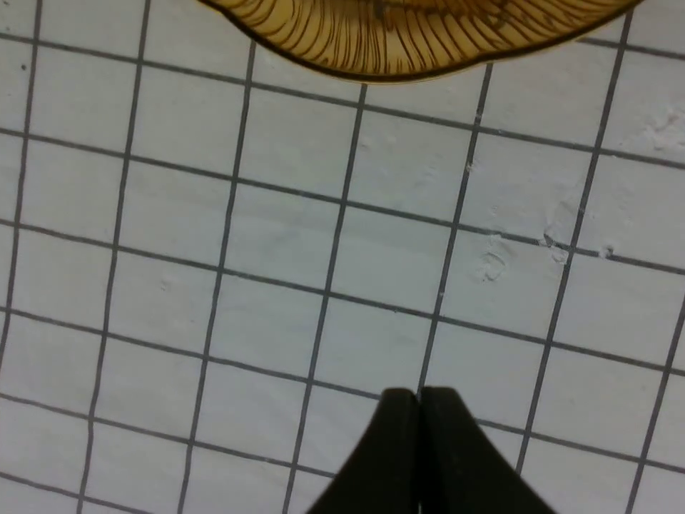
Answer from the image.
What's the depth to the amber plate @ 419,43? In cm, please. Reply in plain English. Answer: In camera coordinates, the amber plate @ 419,43 has a depth of 24.3 centimetres.
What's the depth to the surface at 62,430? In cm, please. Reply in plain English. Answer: In camera coordinates, the surface at 62,430 has a depth of 31.3 centimetres.
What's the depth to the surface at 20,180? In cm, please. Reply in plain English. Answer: In camera coordinates, the surface at 20,180 has a depth of 30.1 centimetres.
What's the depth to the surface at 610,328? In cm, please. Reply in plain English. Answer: In camera coordinates, the surface at 610,328 has a depth of 26.0 centimetres.
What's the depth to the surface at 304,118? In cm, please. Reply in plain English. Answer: In camera coordinates, the surface at 304,118 has a depth of 27.5 centimetres.
